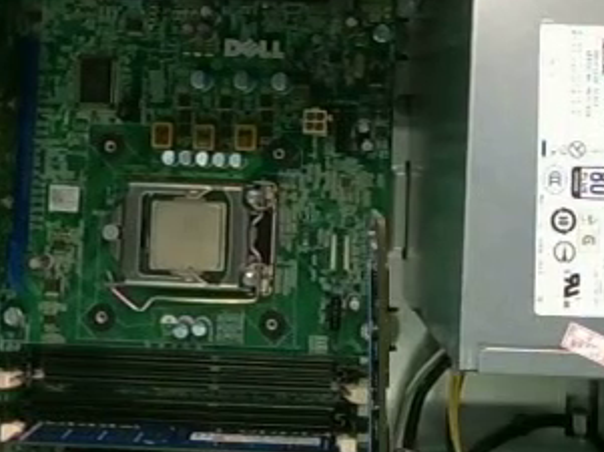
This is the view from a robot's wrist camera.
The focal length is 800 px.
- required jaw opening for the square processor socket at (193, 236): 5 cm
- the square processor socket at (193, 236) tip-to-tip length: 7 cm
